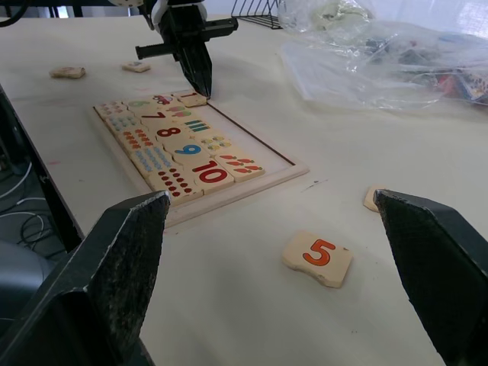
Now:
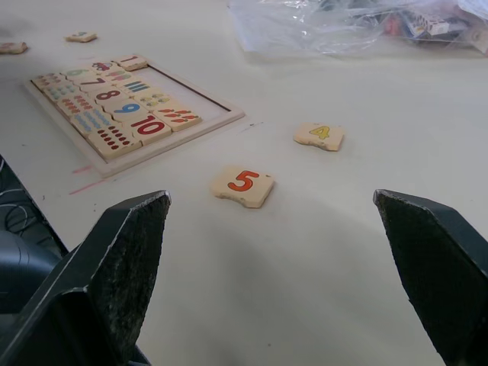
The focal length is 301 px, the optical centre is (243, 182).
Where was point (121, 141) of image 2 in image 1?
[183, 187]
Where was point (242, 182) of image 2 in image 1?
[318, 254]
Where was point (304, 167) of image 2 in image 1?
[381, 241]
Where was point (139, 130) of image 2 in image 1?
[201, 177]
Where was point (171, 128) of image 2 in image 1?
[234, 178]
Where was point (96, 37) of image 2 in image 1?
[150, 68]
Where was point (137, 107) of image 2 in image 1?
[198, 149]
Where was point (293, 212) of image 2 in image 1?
[376, 298]
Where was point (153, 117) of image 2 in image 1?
[215, 163]
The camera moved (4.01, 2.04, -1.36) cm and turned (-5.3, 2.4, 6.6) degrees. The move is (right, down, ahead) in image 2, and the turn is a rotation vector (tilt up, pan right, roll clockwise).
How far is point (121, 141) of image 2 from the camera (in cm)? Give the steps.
Same point in image 1: (183, 187)
Lens distortion: small
Corrected for the turn = (183, 187) rotated by (5.3, -2.4, -6.6) degrees = (169, 167)
Parallax in x = 169 - 121 = 48 px
Pixels from centre = 169 - 243 = -74 px
Depth = (focal length * move right - pixels from centre * move ahead) / parallax = (301 * 4.01 - (-74) * (-1.36)) / 48 = (1207.01 - 100.64) / 48 = 1106.37 / 48 = 23.0 cm
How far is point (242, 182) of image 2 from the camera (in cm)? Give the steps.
Same point in image 1: (318, 254)
Lens distortion: small
Corrected for the turn = (318, 254) rotated by (5.3, -2.4, -6.6) degrees = (310, 217)
Parallax in x = 310 - 242 = 68 px
Pixels from centre = 310 - 243 = 67 px
Depth = (focal length * move right - pixels from centre * move ahead) / parallax = (301 * 4.01 - 67 * (-1.36)) / 68 = (1207.01 - (-91.12)) / 68 = 1298.13 / 68 = 19.1 cm
